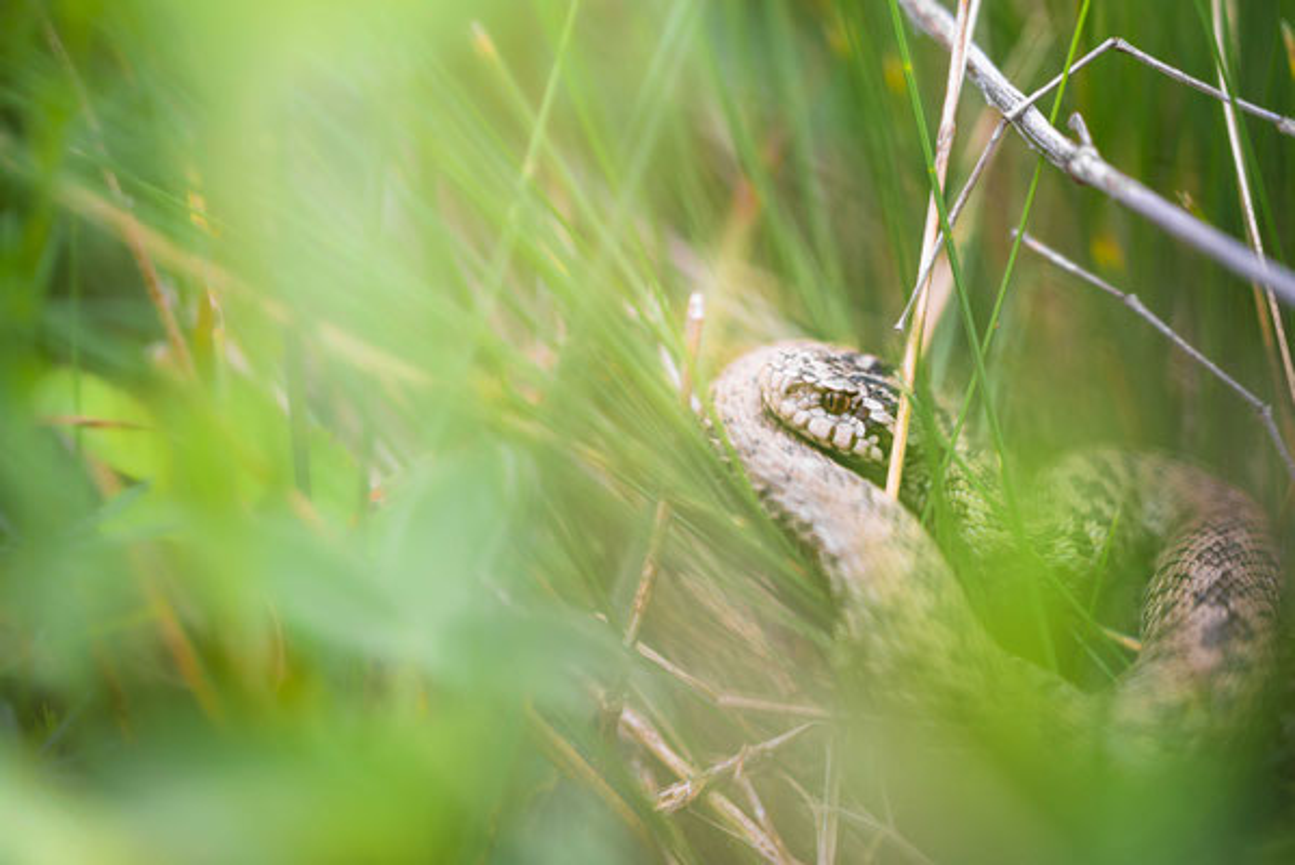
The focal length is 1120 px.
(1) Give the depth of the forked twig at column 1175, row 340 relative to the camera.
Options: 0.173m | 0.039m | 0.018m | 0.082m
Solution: 0.173m
